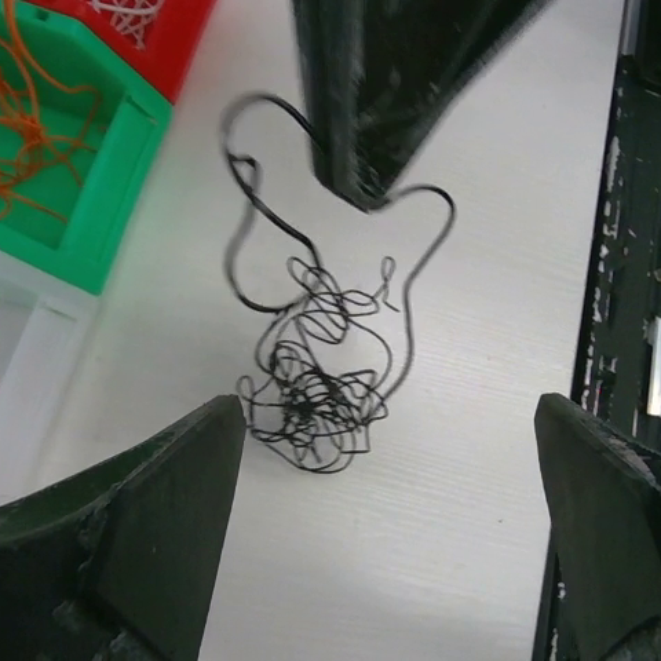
[request] Would you need to add to the red tray at <174, 30>'s x-coordinate to reach the centre's x? Answer in JSON.
[reply] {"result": "yes"}
[request] Suppose the red tray at <174, 30> gets bumped rightward in the photo. Does that move it toward the centre? Answer in JSON.
[reply] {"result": "yes"}
